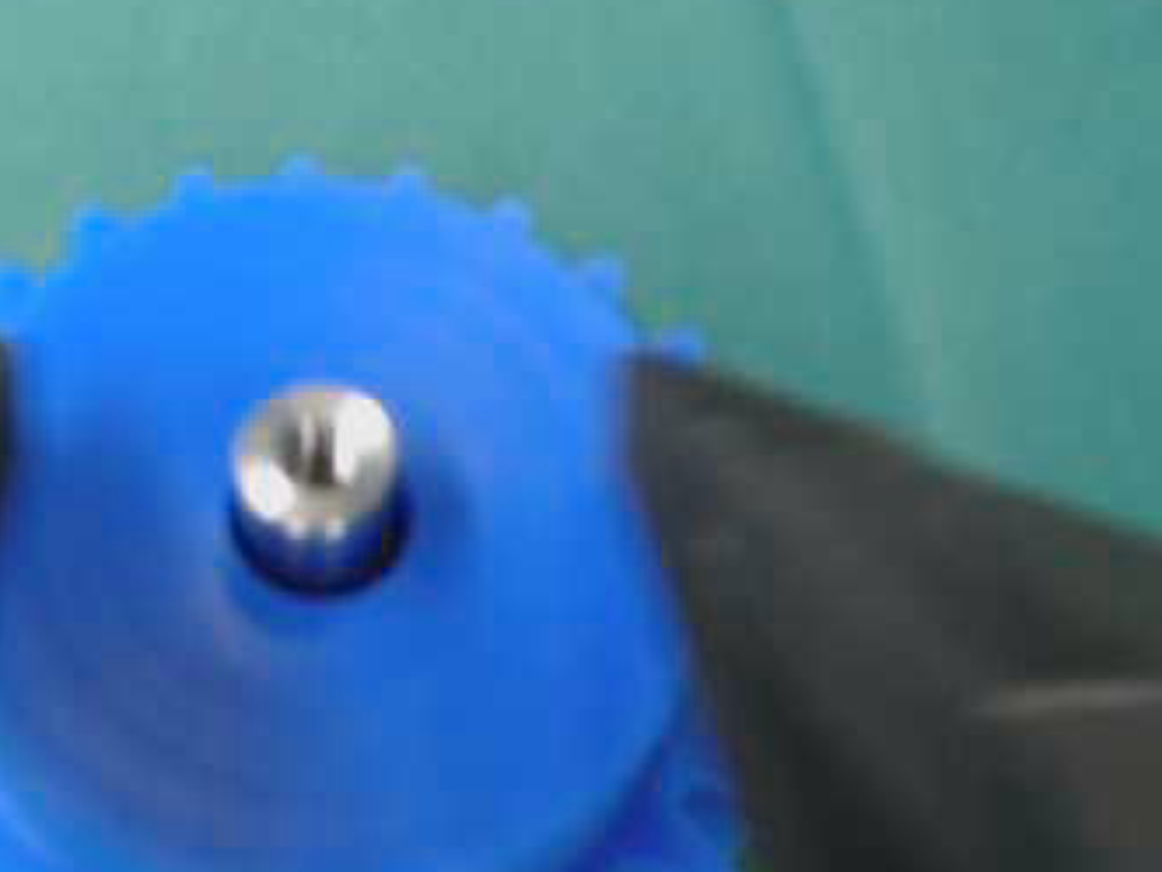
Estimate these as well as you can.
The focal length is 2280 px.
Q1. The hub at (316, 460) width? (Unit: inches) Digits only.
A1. 0.5

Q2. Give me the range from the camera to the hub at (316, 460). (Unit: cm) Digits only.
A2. 16.8

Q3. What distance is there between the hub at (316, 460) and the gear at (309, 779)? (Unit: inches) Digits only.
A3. 0.9

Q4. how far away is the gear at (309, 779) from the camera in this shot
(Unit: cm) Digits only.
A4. 16.2

